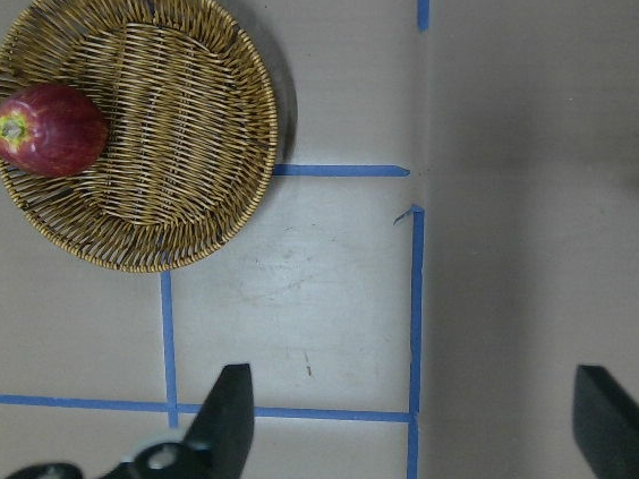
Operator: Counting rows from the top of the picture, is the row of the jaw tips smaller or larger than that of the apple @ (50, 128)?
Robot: Larger.
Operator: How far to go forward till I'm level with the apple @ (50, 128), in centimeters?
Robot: About 25.6 cm.
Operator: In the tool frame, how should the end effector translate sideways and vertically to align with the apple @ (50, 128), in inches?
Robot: 10.2 in to the left and 1.8 in up.
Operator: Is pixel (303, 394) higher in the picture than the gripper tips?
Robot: No.
